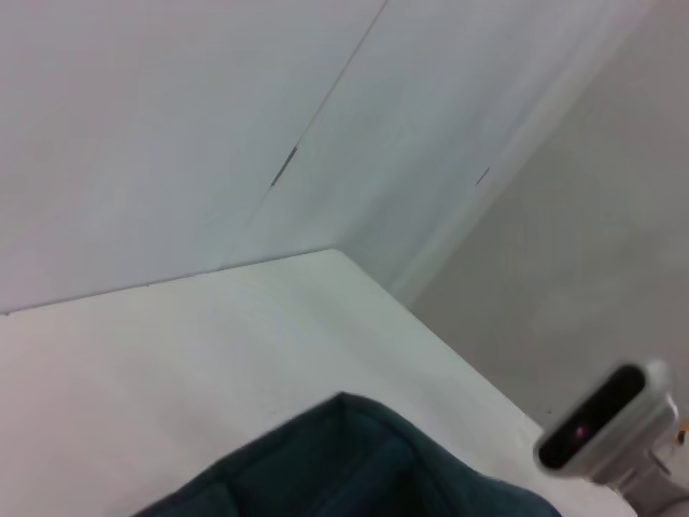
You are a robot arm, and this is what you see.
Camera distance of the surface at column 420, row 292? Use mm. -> 1707 millimetres
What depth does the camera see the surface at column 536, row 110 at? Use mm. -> 1232 millimetres
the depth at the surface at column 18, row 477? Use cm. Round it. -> 36 centimetres
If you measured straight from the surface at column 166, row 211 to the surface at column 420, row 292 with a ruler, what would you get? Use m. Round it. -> 1.26 metres
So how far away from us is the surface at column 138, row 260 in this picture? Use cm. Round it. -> 52 centimetres
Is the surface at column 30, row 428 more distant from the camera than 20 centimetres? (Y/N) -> Y
